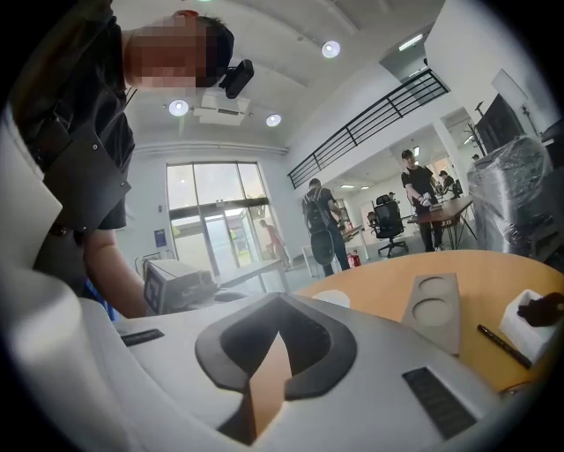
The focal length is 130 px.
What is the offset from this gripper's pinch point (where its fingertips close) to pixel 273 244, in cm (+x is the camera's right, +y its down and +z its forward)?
(-38.5, 95.9, 635.4)

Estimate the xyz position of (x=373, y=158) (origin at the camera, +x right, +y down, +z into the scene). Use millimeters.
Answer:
(3474, -2500, 4147)

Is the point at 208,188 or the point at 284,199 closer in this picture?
the point at 208,188

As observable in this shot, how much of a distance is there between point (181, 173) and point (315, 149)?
6125 mm

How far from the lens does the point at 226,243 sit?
5.291m

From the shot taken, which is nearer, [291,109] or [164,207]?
[164,207]

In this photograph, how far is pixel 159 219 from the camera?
375.2 cm

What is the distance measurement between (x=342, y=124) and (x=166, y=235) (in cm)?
792.7

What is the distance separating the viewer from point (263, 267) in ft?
6.673

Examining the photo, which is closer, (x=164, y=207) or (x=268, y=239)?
(x=164, y=207)

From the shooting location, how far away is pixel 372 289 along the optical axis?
1.815 ft

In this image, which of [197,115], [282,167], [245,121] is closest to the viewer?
[197,115]

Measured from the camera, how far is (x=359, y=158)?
4.267 m

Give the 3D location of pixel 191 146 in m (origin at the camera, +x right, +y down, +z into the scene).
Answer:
(-3.800, -3.272, 4.513)

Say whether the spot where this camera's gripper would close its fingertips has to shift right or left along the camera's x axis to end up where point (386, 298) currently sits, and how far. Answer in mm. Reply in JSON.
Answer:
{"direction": "right", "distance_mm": 457}

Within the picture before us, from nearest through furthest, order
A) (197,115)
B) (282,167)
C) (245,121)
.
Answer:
(197,115)
(245,121)
(282,167)

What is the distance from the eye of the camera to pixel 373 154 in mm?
3866

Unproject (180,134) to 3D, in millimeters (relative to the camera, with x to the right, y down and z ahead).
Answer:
(-4148, -3674, 4024)

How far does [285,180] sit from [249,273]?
251.44 inches

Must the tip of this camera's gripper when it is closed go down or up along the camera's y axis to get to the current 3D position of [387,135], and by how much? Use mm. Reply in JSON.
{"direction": "up", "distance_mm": 3065}

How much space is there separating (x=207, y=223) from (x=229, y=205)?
127.5 cm

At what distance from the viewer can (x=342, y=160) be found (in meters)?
4.845

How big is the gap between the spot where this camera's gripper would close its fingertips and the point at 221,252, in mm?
5663

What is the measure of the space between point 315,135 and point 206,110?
15.786 ft

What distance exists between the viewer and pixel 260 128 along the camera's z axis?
6307 mm

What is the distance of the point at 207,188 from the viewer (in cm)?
526.3

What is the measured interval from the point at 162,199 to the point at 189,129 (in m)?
3.399
